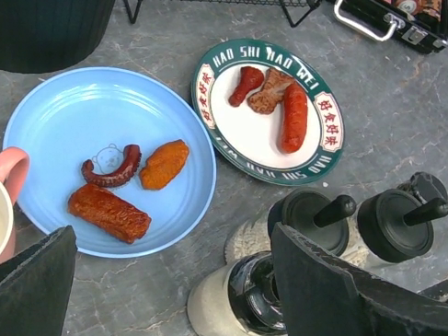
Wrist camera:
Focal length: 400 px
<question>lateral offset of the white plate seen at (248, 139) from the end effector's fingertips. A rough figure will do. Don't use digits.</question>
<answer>Eighty-two millimetres to the right</answer>
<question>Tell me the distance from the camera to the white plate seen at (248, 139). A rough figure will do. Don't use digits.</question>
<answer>Four hundred fifty-seven millimetres</answer>
